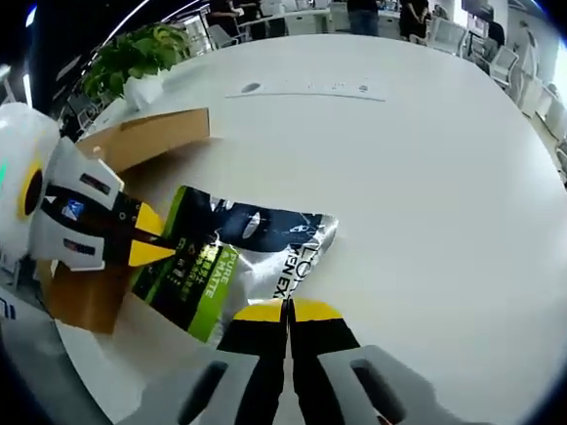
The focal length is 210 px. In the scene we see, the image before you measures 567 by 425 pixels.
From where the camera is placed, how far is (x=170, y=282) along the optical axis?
152 mm

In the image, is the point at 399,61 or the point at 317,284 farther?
the point at 399,61

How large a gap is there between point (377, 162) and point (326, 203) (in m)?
0.073

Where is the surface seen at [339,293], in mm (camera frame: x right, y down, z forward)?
(40, 58, 136)

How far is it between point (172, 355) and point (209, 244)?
10.9 centimetres

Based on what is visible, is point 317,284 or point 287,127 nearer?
point 317,284

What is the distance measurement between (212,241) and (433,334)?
7.49 inches

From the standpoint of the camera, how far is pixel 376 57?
0.367 metres

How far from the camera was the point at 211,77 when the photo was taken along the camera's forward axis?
1.533 feet

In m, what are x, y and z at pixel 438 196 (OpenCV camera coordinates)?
(0.147, -0.014, 0.155)

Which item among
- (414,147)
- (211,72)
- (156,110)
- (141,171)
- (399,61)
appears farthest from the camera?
(211,72)

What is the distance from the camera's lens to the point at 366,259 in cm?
14.4

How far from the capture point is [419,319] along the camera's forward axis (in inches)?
4.29

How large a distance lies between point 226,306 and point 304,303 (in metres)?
0.073

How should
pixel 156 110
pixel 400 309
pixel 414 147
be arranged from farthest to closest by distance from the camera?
1. pixel 156 110
2. pixel 414 147
3. pixel 400 309

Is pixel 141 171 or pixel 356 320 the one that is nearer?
pixel 356 320

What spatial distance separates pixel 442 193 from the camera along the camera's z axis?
0.155m

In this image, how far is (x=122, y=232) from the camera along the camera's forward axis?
0.398 feet

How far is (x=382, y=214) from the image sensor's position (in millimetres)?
160

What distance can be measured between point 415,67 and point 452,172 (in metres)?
0.356

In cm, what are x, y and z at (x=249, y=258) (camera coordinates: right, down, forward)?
(-2.6, 3.5, 15.2)

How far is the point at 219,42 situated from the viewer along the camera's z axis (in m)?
2.149

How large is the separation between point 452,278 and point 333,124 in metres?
0.214
